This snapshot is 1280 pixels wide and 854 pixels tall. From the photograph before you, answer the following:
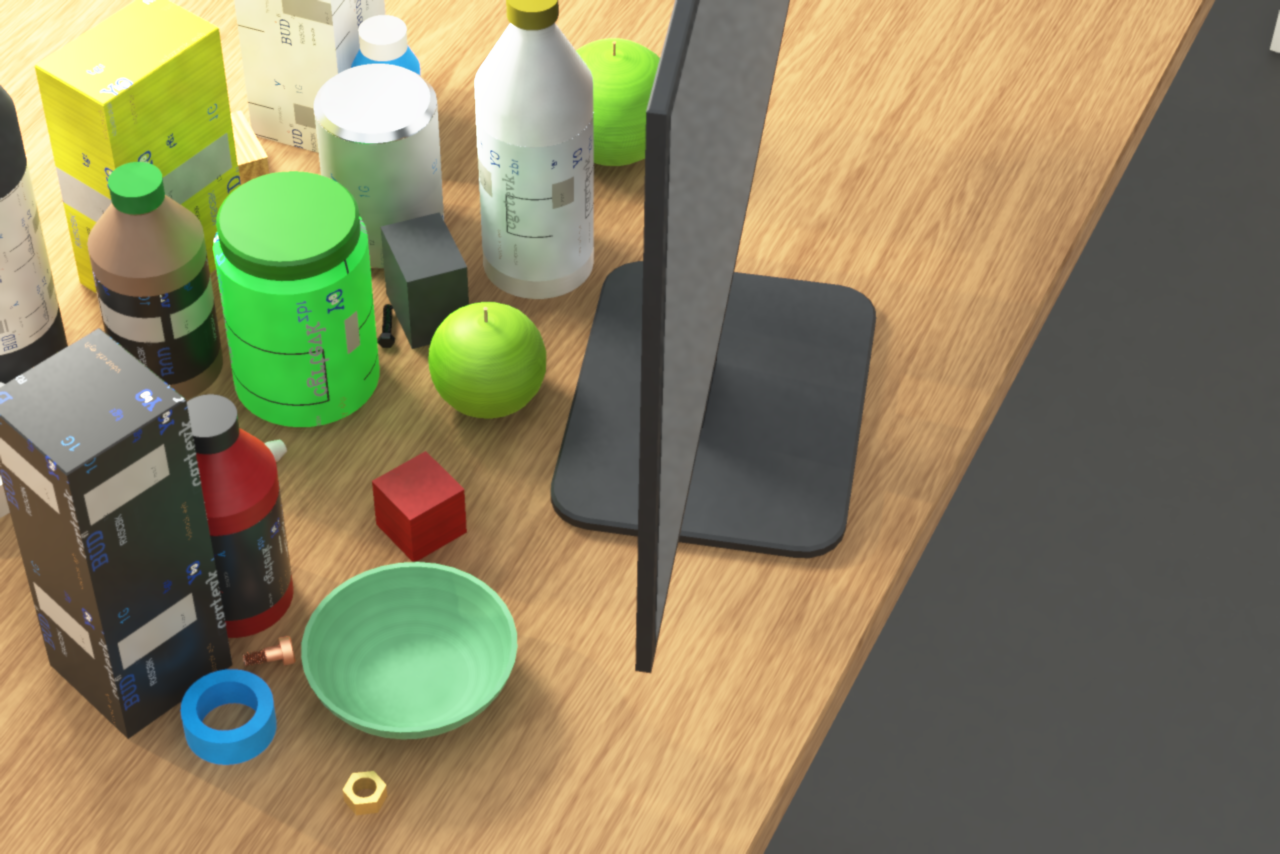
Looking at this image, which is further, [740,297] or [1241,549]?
[1241,549]

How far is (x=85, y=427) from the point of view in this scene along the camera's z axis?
115.5 centimetres

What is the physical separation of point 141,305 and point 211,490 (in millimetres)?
182

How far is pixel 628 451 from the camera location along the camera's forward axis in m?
1.417

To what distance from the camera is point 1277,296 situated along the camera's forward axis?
9.403ft

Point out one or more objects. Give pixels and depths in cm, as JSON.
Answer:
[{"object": "jar", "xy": [297, 298], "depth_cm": 135.8}]

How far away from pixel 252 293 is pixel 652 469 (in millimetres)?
366

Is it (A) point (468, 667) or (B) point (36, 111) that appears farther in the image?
(B) point (36, 111)

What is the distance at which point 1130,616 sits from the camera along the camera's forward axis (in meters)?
2.533

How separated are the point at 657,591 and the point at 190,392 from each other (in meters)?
0.415

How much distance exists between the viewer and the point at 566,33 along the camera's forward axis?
170.2 cm

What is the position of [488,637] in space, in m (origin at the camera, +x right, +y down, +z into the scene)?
(-0.081, 0.113, 1.316)

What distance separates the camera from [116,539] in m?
1.187

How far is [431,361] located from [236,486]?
7.78 inches

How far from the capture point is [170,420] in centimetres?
116.8

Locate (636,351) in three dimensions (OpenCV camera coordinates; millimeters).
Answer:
(-2, -45, 1474)

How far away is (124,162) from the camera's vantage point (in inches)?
55.60

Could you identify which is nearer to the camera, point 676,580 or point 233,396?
point 676,580
